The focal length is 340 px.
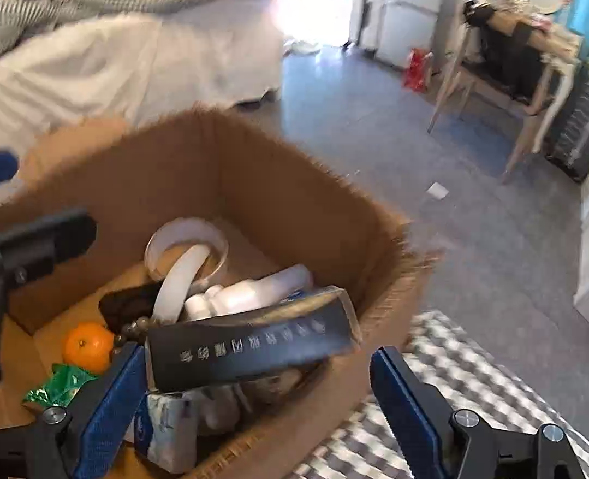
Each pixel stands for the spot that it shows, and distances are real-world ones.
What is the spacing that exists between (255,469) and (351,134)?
148.4 centimetres

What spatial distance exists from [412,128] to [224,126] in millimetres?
1521

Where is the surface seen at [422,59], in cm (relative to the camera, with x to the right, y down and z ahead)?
(83.2, -113.5, 180.5)

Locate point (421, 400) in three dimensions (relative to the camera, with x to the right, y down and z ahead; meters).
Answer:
(0.035, 0.043, 0.079)

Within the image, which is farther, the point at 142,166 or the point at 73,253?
the point at 142,166

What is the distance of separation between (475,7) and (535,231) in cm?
96.5

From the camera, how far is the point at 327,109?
161.5 cm

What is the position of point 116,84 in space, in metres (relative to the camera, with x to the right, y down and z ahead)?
(-0.561, -0.515, 0.897)

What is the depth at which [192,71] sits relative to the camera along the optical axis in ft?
3.642

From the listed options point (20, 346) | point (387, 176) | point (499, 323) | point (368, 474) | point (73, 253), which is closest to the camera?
point (73, 253)

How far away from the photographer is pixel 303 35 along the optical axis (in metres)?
2.413

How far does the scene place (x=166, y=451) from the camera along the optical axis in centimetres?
17.5

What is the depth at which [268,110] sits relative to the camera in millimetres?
1529

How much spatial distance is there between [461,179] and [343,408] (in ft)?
4.588

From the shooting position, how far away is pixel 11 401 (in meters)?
0.151

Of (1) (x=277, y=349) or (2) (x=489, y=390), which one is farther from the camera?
(2) (x=489, y=390)

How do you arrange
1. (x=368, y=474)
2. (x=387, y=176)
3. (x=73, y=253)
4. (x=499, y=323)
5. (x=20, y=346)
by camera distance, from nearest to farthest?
(x=73, y=253)
(x=368, y=474)
(x=20, y=346)
(x=499, y=323)
(x=387, y=176)

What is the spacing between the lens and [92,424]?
0.197 ft

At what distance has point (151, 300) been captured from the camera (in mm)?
266

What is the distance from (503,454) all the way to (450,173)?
1491mm

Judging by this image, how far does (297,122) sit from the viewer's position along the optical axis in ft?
4.900

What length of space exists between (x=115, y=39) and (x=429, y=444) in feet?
3.817
